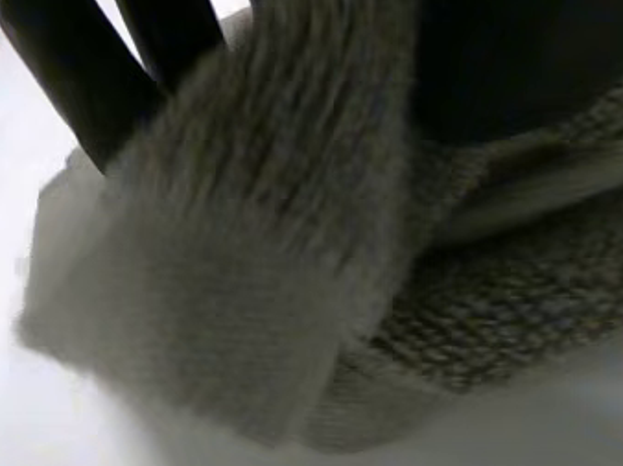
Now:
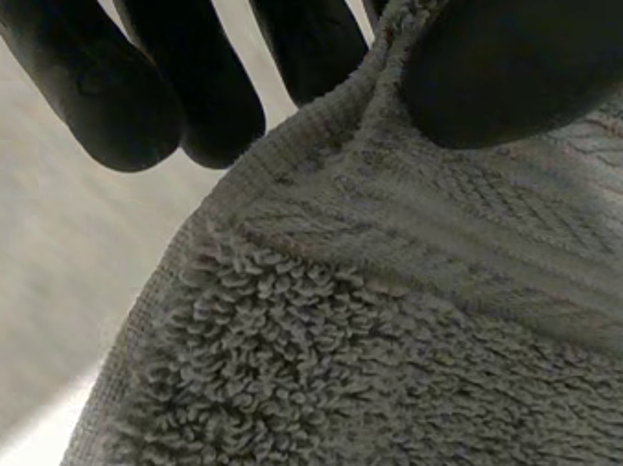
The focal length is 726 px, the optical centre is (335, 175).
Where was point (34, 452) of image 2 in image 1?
out of view
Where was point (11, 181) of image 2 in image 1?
out of view
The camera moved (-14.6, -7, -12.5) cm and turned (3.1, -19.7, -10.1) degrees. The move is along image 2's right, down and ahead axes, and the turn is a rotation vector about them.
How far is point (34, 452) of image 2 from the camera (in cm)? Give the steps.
Same point in image 1: out of view, so can't triangulate
Depth ≈ 63.1 cm
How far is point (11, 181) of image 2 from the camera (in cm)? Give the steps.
Same point in image 1: out of view, so can't triangulate
Depth ≈ 64.8 cm
